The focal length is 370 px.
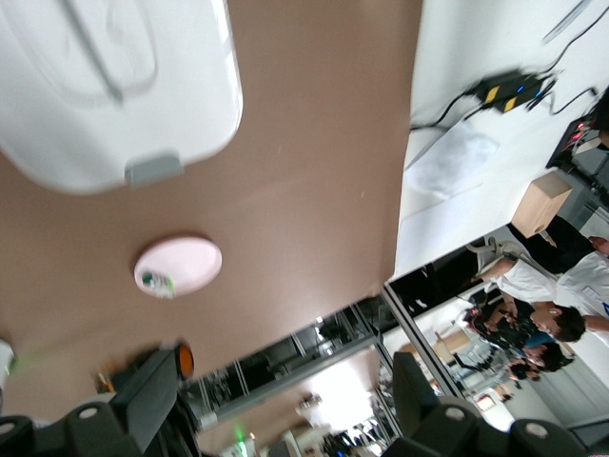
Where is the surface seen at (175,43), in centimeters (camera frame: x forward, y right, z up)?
(33.6, -12.1, 17.4)

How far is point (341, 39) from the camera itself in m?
0.575

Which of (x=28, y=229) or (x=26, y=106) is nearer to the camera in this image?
(x=26, y=106)

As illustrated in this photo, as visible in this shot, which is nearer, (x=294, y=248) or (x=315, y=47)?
(x=315, y=47)

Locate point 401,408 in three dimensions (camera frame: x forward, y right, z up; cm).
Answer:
(13.6, 3.5, -6.5)

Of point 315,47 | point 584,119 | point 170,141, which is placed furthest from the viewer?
point 584,119

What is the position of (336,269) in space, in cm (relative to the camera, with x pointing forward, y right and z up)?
(112.7, 8.8, -11.4)

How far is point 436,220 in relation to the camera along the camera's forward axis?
3.900 feet

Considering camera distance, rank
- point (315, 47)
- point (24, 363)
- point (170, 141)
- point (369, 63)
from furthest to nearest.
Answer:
point (24, 363) > point (369, 63) > point (315, 47) > point (170, 141)

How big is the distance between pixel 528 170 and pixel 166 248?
1.152 m

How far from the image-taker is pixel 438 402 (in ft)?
0.378

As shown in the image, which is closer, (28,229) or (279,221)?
(28,229)

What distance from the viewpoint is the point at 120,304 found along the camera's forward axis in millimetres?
816

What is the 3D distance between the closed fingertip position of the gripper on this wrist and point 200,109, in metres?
0.317

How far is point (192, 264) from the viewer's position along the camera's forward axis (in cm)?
80.3

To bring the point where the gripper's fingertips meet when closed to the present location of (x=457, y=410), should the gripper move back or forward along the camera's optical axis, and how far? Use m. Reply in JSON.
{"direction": "back", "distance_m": 0.059}

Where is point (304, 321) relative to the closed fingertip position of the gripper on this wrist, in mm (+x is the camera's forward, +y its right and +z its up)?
(1145, -2, -252)

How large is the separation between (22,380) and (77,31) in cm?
90.8

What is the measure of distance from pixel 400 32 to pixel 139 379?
0.655 metres

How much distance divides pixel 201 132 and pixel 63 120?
131mm

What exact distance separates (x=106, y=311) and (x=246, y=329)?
45.5 centimetres

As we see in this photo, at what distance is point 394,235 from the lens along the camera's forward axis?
1.128 m

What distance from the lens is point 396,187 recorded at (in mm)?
939

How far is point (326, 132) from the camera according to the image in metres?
0.704

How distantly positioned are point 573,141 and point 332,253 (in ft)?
2.898

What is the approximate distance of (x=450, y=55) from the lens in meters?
0.699

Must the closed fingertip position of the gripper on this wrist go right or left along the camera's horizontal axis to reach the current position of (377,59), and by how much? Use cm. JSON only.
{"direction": "right", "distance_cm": 13.0}
